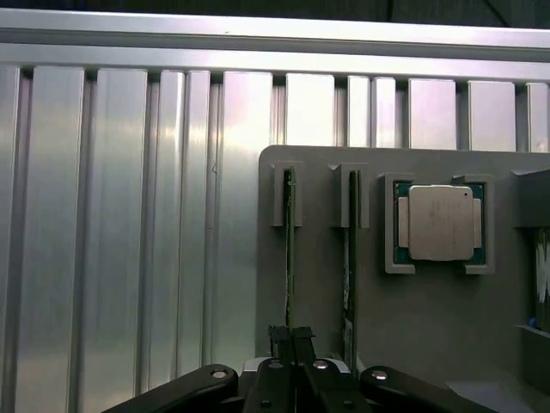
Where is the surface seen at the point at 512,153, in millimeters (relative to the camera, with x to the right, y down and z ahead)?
(151, -36, 212)

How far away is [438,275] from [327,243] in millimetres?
70

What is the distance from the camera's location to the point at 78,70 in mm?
212

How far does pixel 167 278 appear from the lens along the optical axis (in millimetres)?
207

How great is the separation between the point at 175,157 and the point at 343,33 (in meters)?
0.135

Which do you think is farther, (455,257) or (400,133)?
(400,133)

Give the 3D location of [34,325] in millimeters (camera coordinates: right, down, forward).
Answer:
(-145, 69, 202)

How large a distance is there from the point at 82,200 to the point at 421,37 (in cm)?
24.0

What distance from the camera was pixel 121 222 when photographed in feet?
0.681

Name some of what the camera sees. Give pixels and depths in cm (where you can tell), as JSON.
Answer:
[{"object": "CPU", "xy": [440, 222], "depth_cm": 19.2}, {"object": "ribbed metal desk", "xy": [130, 259], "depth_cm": 20.6}, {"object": "ram", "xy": [290, 259]}, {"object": "grey holder", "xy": [430, 336], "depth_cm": 20.2}]

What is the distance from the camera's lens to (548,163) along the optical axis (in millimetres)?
212

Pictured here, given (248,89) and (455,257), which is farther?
(248,89)

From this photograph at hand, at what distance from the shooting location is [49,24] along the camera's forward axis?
0.211 m

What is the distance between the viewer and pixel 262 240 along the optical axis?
204mm

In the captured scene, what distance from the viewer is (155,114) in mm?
214

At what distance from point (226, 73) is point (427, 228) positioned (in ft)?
0.507

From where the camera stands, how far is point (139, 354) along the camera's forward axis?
204mm
